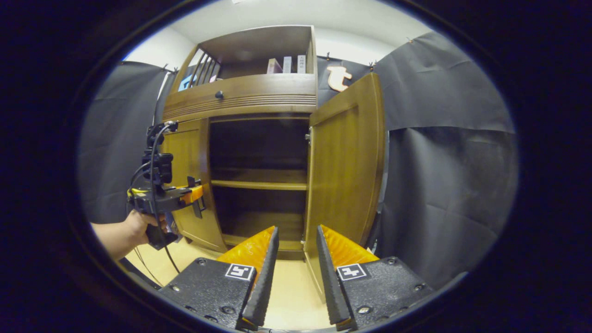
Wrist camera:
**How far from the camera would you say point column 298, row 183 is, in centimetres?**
Roughly 45.7 centimetres

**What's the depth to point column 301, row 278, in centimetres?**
Roughly 41.5 centimetres

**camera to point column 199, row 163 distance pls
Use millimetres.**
Roughly 353 millimetres

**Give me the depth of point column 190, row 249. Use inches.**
Roughly 18.2 inches

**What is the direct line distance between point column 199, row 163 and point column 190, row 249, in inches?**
Roughly 20.3 inches

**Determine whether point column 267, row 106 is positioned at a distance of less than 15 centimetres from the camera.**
No

